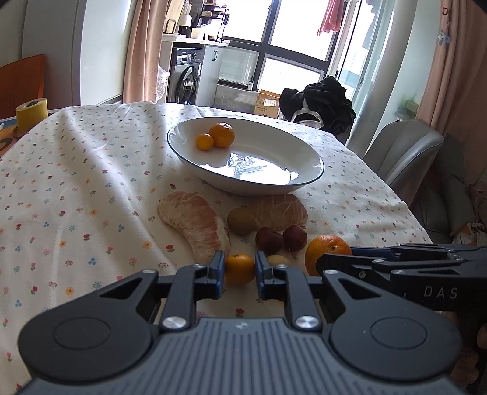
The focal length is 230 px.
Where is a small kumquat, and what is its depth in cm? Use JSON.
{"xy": [204, 141], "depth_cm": 30.6}
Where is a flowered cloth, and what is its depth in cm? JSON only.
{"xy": [76, 182], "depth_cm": 21.4}
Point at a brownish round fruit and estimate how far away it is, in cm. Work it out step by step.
Position in the image: (241, 220)
Edge pixels: (234, 208), (248, 234)
Apparent span = sqrt((248 - 234)^2 + (234 - 208)^2) = 30 px
Real span ≈ 2.7 cm
Distance = focal length * real span / apparent span = 230 * 2.7 / 30 = 20.7 cm
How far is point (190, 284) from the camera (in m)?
0.08
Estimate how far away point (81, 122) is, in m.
0.33
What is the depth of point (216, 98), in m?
2.67
